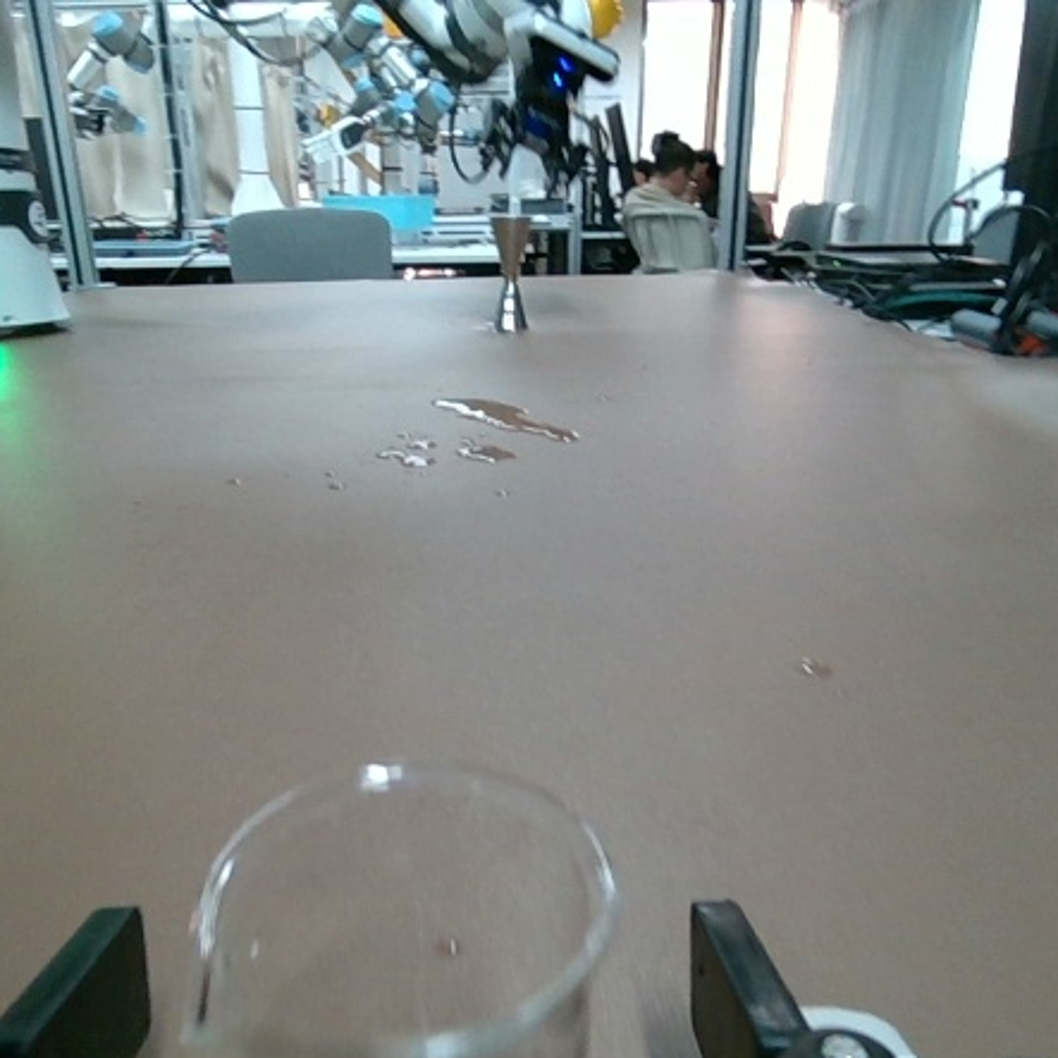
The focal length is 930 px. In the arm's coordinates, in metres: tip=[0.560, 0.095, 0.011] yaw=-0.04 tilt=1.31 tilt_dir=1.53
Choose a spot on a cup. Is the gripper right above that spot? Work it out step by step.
Cup: pixel (400, 930)
Where the gripper would land: (424, 996)
Error right in the picture ≈ -0.006 m
Error up in the picture ≈ 0.017 m
Picture right, in the arm's axes = (cos(yaw), sin(yaw)) = (cos(-0.04), sin(-0.04)) = (0.999, -0.040)
Picture up, in the arm's axes = (-sin(yaw), cos(yaw)) = (0.040, 0.999)
Move = error right · picture right + error up · picture up = -0.006 · (0.999, -0.040) + 0.017 · (0.040, 0.999) = (-0.005, 0.017) m
New position = tip + move = (0.560, 0.095) + (-0.005, 0.017) = (0.555, 0.112) m
Length of the move = √((-0.005)² + 0.017²) = 0.018 m
Lined up (within 0.02 m)? 0.018 < 0.02, so yes
